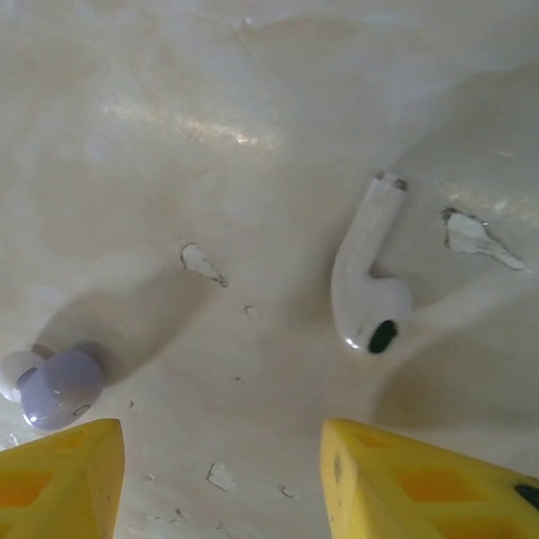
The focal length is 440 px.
* **sideways alignment to the white earbud at (372, 308):** Right by 2.9 cm
* **fingertip plane to the white earbud at (372, 308):** 0.6 cm
* **fingertip-to-whitish earbud at (55, 390) displacement:** Left by 3.7 cm, up by 0.6 cm and forward by 0.9 cm
* **vertical aim offset for the white earbud at (372, 308), gripper frame:** Up by 2.9 cm
